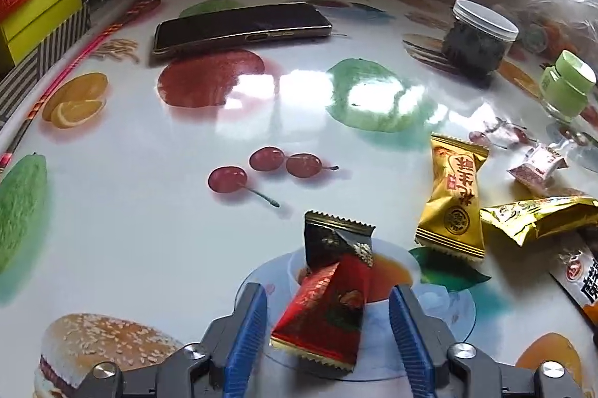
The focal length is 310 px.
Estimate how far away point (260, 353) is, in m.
0.114
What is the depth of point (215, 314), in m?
0.121
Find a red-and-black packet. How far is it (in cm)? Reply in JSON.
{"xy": [320, 326], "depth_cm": 10.8}
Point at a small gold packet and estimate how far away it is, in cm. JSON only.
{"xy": [450, 227], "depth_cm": 14.5}
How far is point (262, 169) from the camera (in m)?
0.164
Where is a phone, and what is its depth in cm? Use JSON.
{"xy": [238, 27], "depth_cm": 23.5}
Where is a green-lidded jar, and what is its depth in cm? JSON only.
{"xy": [566, 84], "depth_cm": 22.8}
